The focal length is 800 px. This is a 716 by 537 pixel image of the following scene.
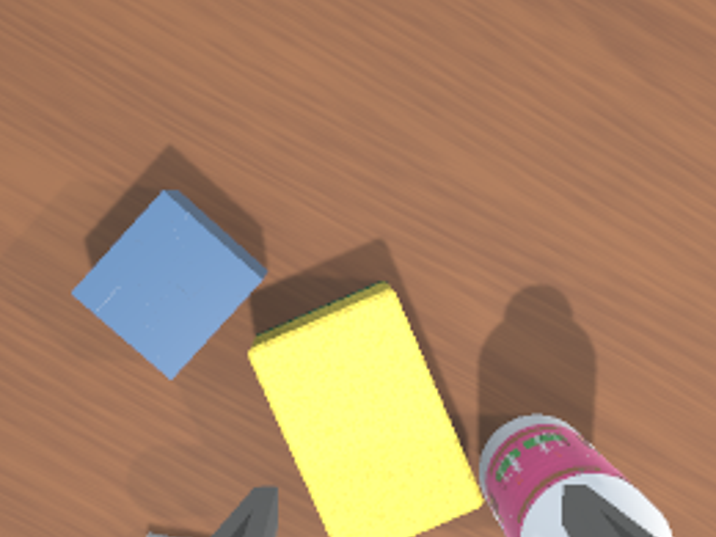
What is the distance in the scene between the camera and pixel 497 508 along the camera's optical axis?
338 millimetres

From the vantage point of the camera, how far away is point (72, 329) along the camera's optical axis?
0.36 metres

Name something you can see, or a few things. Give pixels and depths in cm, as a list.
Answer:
- block [169, 282]: 32.6 cm
- bottle [532, 510]: 29.5 cm
- sponge [364, 422]: 33.5 cm

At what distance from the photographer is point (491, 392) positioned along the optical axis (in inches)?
14.65

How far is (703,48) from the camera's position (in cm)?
36.1

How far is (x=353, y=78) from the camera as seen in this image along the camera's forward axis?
0.35 meters

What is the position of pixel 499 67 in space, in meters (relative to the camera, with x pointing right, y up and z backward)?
(0.064, 0.090, -0.357)

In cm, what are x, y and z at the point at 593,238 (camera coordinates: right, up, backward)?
(10.9, 1.4, -36.7)

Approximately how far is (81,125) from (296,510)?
201mm

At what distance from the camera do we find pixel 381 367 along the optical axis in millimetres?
332

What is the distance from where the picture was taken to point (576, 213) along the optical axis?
36.6 centimetres

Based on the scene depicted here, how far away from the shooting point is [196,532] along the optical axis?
0.37m
